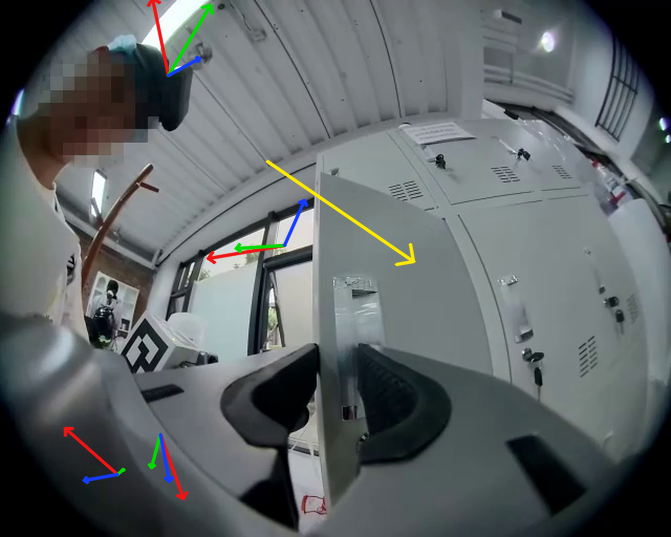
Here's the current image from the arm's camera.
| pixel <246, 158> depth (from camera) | 1.40 meters |
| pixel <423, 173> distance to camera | 0.34 meters |
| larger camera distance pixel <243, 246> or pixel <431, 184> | pixel <243, 246> |
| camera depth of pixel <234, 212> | 1.75 meters |
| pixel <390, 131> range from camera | 0.48 meters |
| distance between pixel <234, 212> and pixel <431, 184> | 2.16 meters |
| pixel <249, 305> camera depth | 1.40 meters |
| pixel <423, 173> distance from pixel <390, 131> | 0.31 meters |
